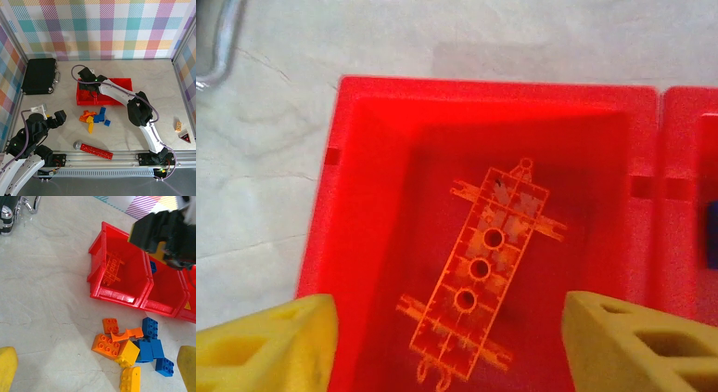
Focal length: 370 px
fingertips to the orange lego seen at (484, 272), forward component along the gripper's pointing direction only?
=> The orange lego seen at (484, 272) is 7cm ahead.
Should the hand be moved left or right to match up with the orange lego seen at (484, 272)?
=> The answer is right.
